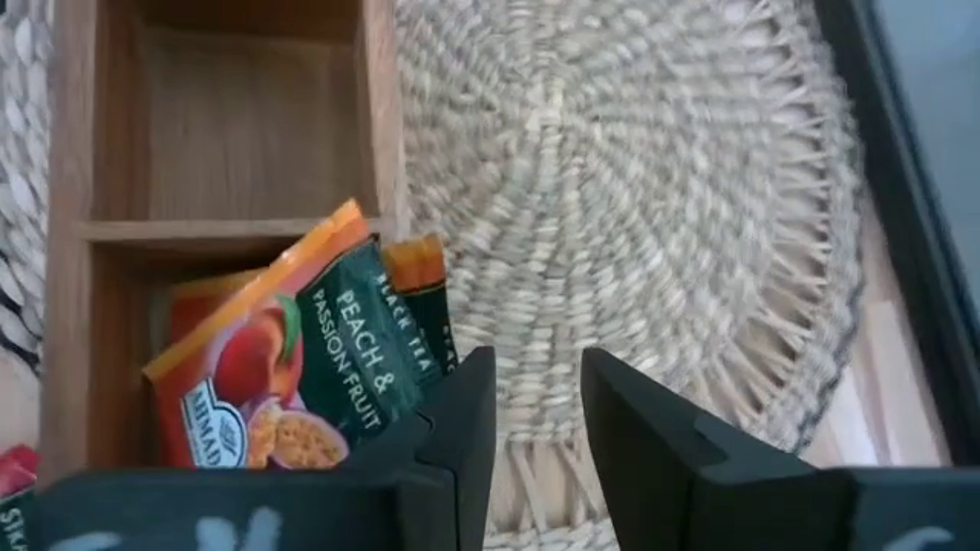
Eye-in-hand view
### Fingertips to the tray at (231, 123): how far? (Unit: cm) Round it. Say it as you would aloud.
Thirteen centimetres

